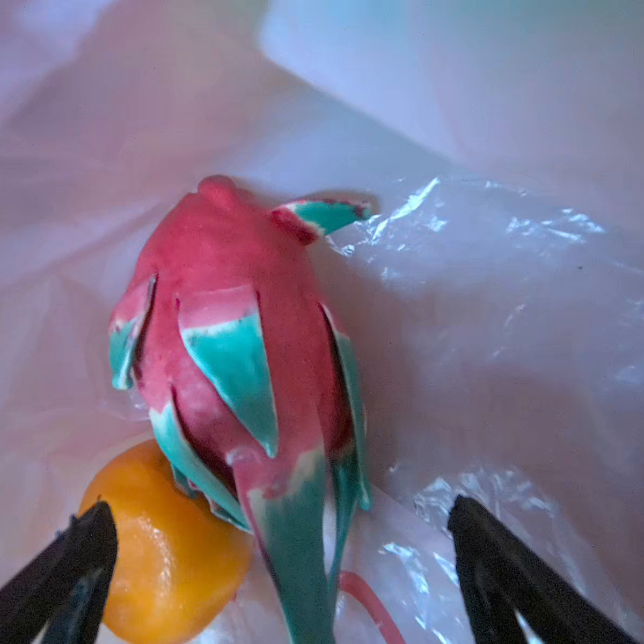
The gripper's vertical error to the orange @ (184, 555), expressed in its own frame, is 3.9 cm down.
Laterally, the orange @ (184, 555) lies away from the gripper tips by 3.3 cm to the left.
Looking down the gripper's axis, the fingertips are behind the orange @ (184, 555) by 1.4 cm.
